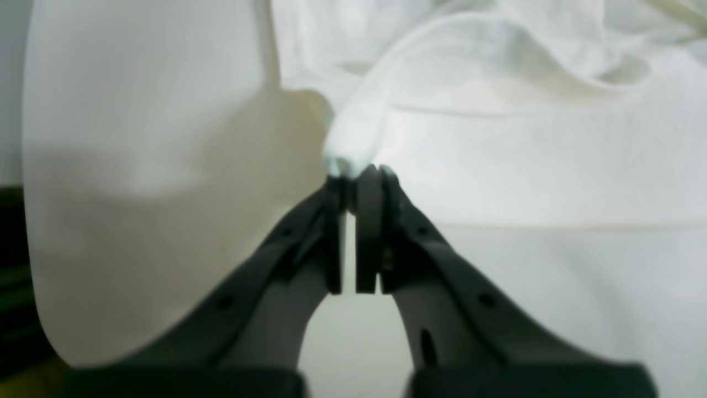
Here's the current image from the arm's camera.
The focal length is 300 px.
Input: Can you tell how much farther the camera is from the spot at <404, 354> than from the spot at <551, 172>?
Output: 3.3 cm
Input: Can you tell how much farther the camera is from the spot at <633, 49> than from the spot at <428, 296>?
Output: 5.6 cm
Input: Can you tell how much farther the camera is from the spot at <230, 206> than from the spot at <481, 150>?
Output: 6.2 cm
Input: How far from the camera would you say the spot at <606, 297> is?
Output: 14.4 cm
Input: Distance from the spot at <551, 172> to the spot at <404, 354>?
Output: 12.7 cm
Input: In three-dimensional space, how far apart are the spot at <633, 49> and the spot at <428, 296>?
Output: 15.1 cm
